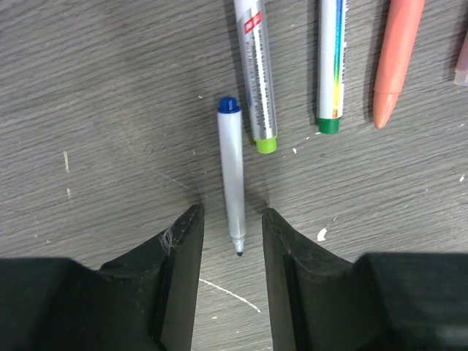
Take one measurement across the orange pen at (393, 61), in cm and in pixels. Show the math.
Actual size ≈ 1.1 cm
Edge pixels: (379, 58), (408, 65)
Apparent size = √((408 − 379)² + (65 − 58)²) = 30 px
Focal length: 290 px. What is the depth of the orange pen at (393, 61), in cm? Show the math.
Depth = focal length × actual size ÷ apparent size = 290 × 1.1 ÷ 30 = 10.6 cm
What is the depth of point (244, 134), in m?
0.132
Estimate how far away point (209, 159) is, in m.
0.136
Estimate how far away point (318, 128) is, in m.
0.132
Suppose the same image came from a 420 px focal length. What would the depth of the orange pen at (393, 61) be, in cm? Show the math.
Depth = focal length × actual size ÷ apparent size = 420 × 1.1 ÷ 30 = 15.4 cm
